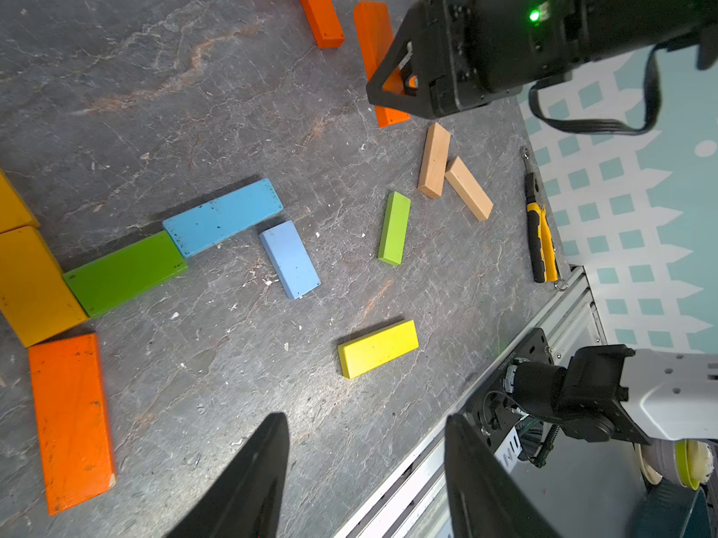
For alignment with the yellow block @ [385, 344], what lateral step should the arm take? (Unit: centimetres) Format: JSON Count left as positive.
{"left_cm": -2.2}
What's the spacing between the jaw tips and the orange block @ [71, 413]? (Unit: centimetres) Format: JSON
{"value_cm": 19.1}
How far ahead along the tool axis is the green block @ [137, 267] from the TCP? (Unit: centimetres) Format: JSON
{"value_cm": 11.4}
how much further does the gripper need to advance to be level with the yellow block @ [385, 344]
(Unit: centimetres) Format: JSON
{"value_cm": 17.0}
